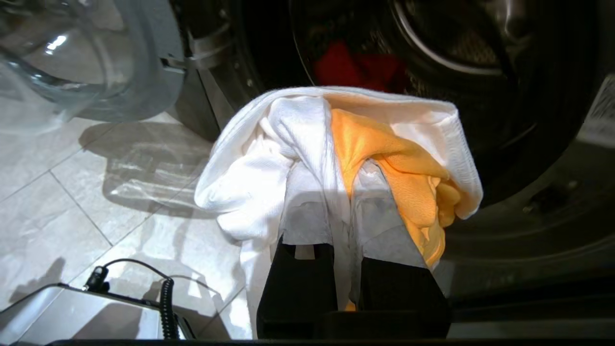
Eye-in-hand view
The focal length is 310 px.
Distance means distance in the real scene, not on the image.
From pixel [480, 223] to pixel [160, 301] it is 0.54 meters.
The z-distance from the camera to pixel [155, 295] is 0.78 meters.
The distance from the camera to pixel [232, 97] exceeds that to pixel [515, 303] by 0.10 meters.
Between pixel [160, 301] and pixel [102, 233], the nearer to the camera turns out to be pixel [160, 301].
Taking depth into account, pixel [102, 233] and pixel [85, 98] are 0.54 meters apart.
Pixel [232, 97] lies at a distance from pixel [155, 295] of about 0.55 meters.
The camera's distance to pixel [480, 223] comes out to 0.42 meters.
